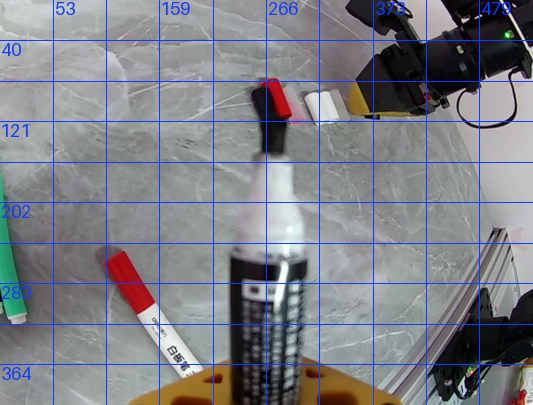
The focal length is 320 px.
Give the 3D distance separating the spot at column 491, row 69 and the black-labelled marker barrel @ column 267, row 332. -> Around 0.296 meters.
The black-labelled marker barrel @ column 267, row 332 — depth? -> 0.050 meters.
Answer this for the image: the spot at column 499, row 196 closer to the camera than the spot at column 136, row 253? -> no
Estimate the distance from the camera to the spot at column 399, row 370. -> It's about 0.284 meters away.
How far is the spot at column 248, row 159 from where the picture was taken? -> 0.258 meters, roughly.
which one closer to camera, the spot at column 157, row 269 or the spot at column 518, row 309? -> The spot at column 157, row 269 is the nearer one.
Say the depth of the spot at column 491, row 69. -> Close to 0.211 meters.
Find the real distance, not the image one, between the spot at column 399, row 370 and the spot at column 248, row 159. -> Best guess: 0.265 meters.
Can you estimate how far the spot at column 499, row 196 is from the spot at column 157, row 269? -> It's about 0.639 meters.
